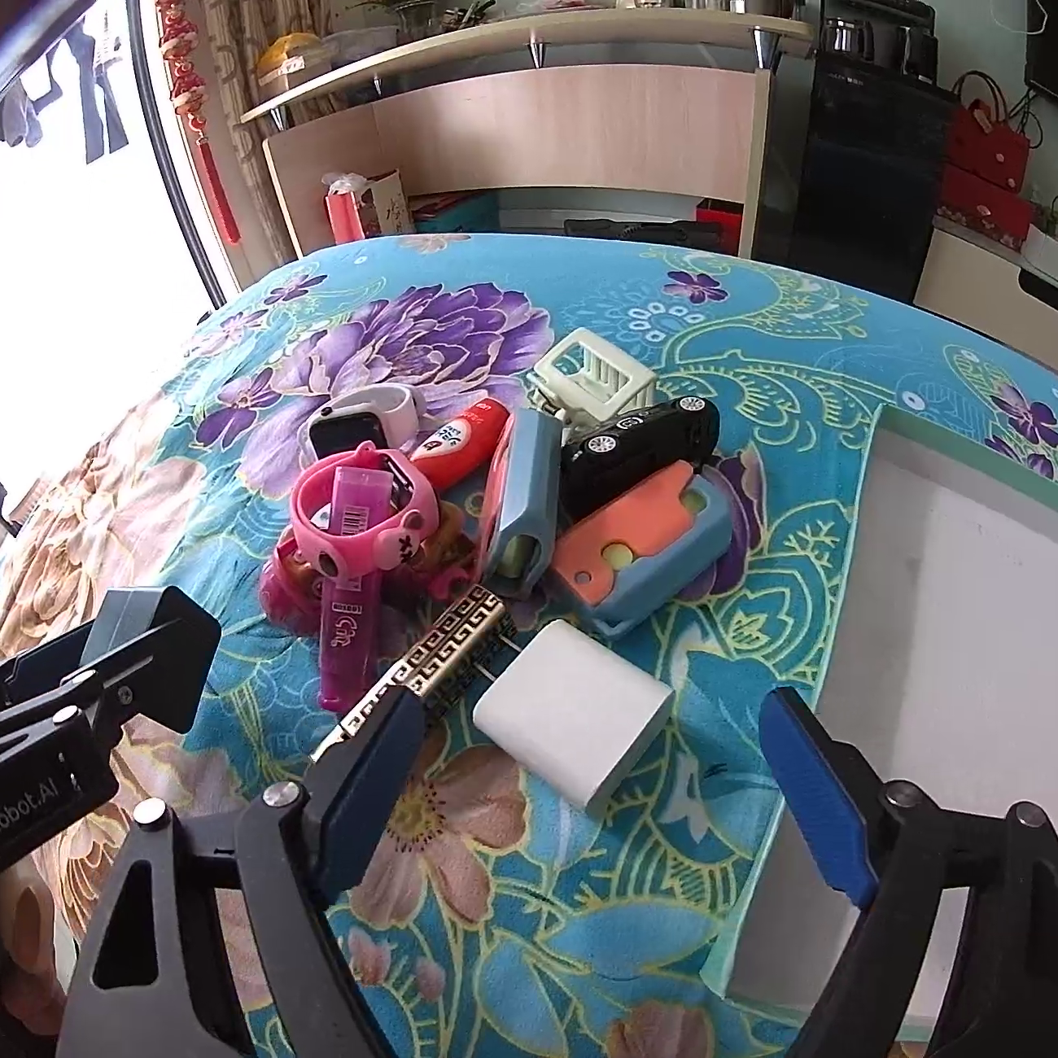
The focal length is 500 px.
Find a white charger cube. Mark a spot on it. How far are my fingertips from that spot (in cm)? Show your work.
Where the fingertips would meet: pixel (590, 697), depth ≈ 12.9 cm
White charger cube: pixel (574, 721), depth ≈ 12.7 cm
Ahead = object depth − fingertip depth = 12.7 − 12.9 = -0.2 cm
Right of the fingertips ≈ -0.4 cm
Down from the fingertips ≈ 0.6 cm
Total distance = √(ahead² + right² + down²) = √((-0.2)² + (-0.4)² + 0.6²) = 0.7 cm
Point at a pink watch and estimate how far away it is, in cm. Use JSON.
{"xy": [324, 549], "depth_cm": 13.3}
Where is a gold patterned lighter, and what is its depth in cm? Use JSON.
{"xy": [435, 668], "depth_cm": 14.2}
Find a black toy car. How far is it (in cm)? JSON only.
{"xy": [639, 444], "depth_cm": 18.5}
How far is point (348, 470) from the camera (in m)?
0.148
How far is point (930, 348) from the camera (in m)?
0.258
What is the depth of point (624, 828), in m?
0.131
